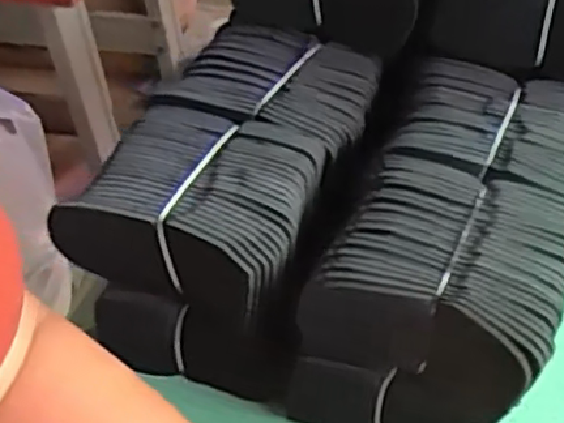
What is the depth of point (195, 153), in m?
0.530
